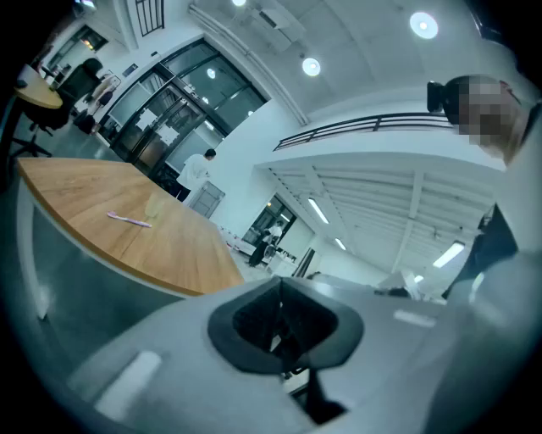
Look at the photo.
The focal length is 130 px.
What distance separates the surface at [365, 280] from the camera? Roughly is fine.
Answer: 3.6 m
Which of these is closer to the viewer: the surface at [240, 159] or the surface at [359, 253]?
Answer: The surface at [240, 159]
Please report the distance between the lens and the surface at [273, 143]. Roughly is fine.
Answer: 3.2 m
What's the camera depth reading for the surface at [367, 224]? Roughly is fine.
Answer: 2.4 m
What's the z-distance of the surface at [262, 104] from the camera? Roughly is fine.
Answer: 3.0 m
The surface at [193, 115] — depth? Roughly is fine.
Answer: 2.2 m
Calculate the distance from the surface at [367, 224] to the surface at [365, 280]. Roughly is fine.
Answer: 2.7 m
